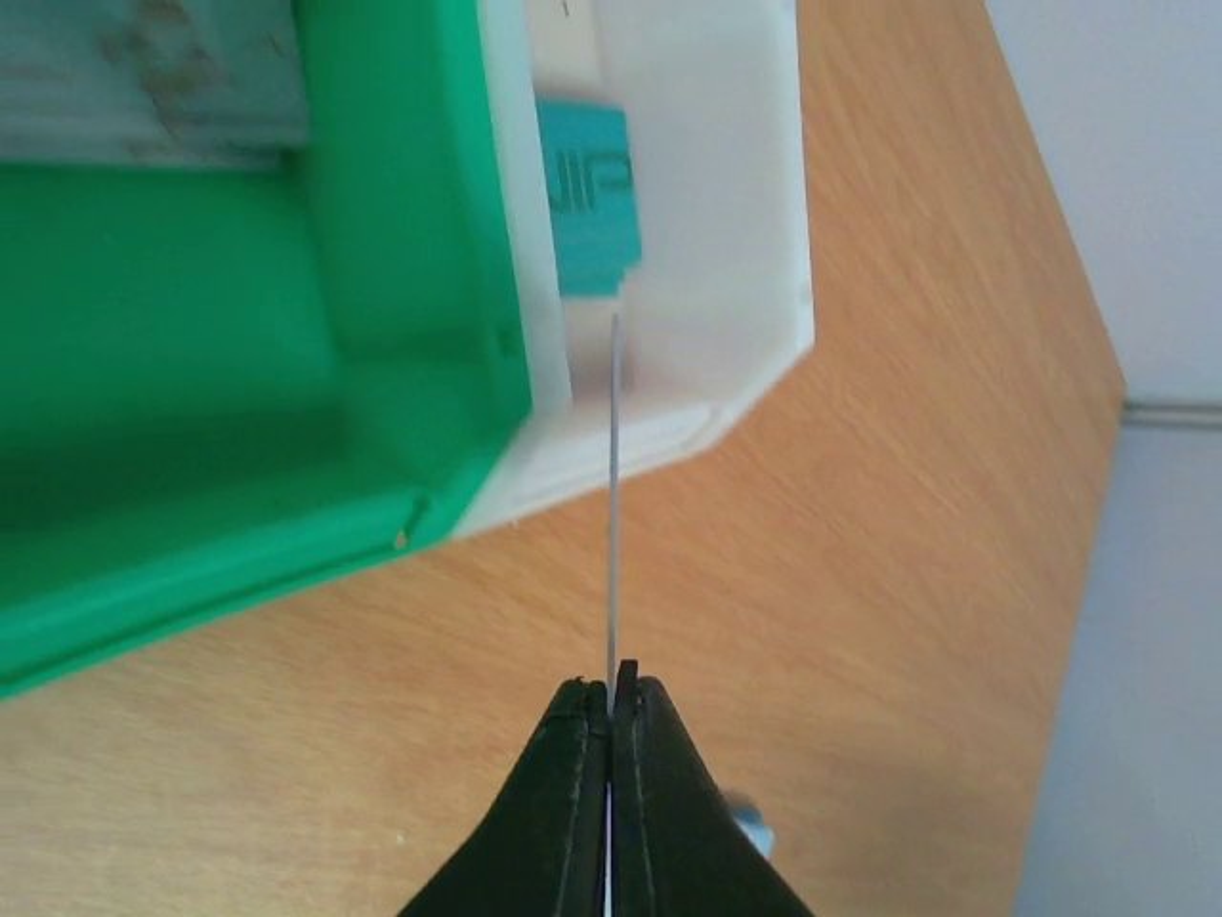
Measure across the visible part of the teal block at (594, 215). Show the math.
Physical size ≈ 6.7 cm
Edge pixels: (579, 100), (605, 297)
Size in the image = √((605 - 579)² + (297 - 100)²) = 199 px
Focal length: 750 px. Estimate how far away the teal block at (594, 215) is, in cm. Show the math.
Distance from the camera = focal length · physical size / size in the image = 750 · 6.7 / 199 = 25.3 cm
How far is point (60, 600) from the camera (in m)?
0.139
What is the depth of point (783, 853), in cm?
41.6
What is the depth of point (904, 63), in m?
0.439
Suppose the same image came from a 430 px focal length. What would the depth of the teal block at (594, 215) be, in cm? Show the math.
Distance from the camera = focal length · physical size / size in the image = 430 · 6.7 / 199 = 14.5 cm
